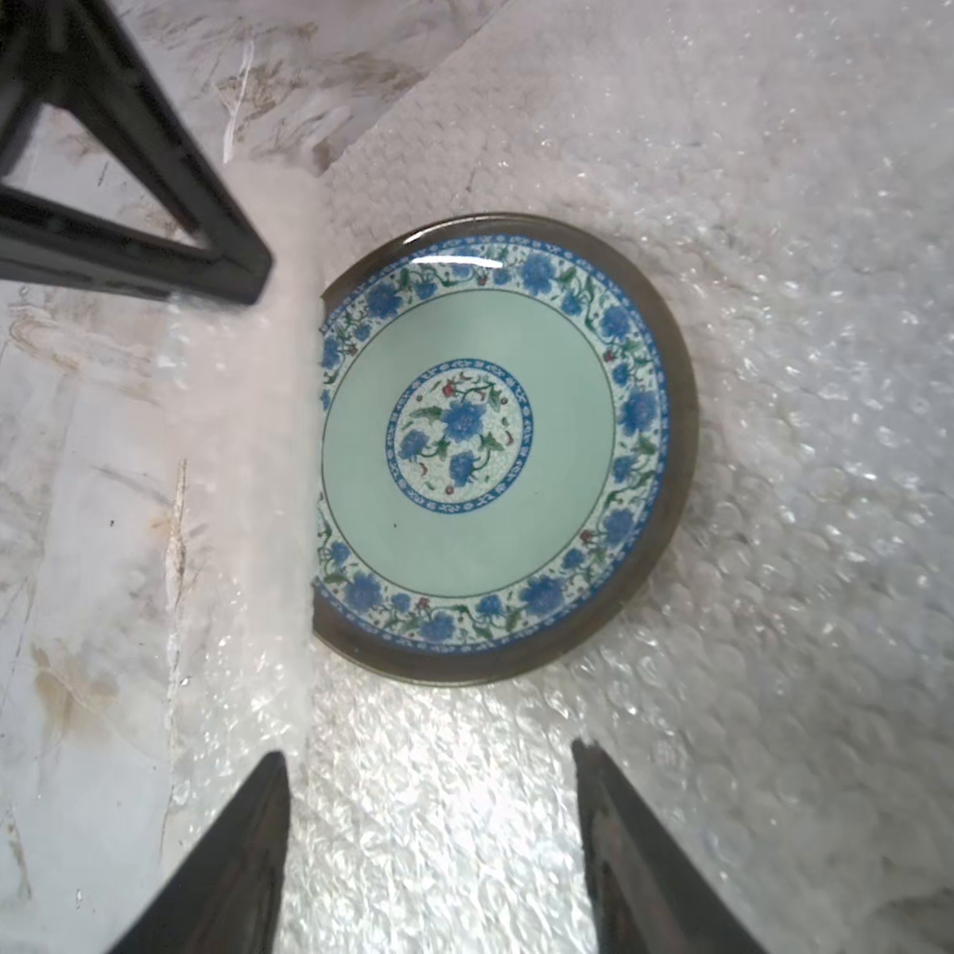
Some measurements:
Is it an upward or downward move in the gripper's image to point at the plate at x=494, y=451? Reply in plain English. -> The answer is up.
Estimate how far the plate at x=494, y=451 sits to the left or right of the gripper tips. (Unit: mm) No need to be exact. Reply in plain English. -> Best guess: 20 millimeters to the right.
